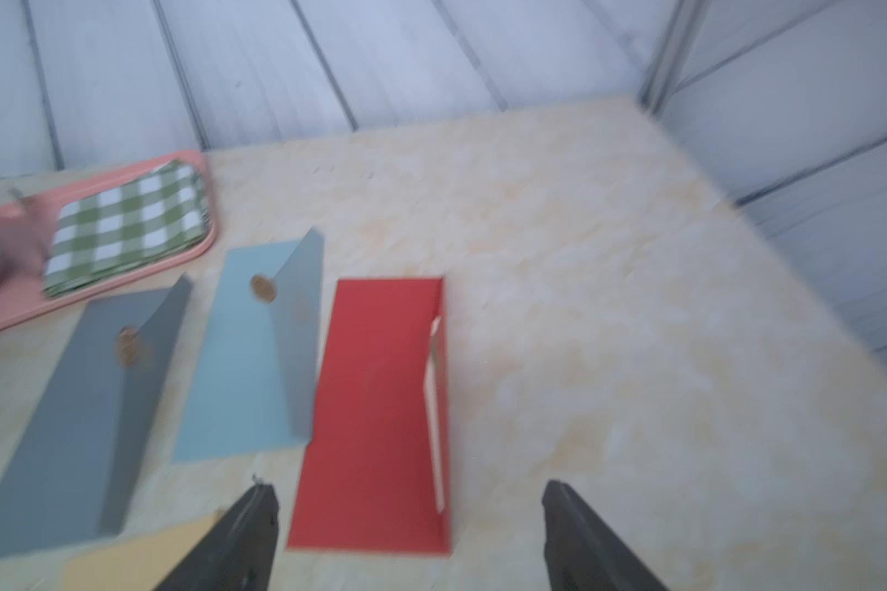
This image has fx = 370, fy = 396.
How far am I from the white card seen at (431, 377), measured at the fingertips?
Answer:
18.6 centimeters
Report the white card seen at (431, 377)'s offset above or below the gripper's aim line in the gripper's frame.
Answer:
9.7 centimeters down
